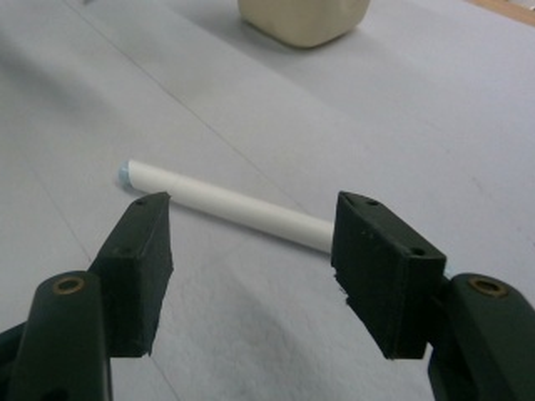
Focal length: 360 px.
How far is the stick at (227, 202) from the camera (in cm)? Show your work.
True size ≈ 1.3 cm
Opposite edges: (222, 218), (231, 191)
Size in the image = sqrt((231 - 222)^2 + (218 - 191)^2) = 28 px
Depth = focal length * true size / size in the image = 360 * 1.3 / 28 = 16.7 cm
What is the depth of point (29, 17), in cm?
28.4
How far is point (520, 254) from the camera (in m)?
0.163
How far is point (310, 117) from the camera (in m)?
0.217
